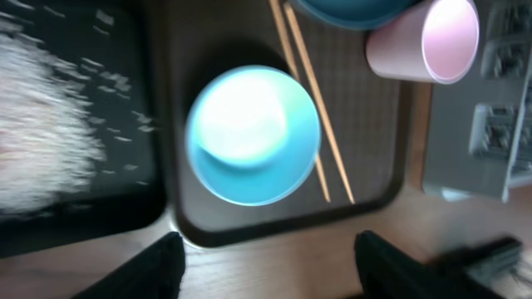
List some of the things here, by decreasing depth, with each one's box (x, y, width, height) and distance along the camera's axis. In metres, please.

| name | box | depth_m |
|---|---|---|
| dark brown tray | [166, 0, 246, 248] | 0.334 |
| pink cup | [367, 0, 113, 84] | 0.270 |
| light blue bowl | [185, 66, 136, 140] | 0.269 |
| wooden chopstick | [269, 0, 62, 203] | 0.268 |
| black tray | [0, 0, 167, 257] | 0.246 |

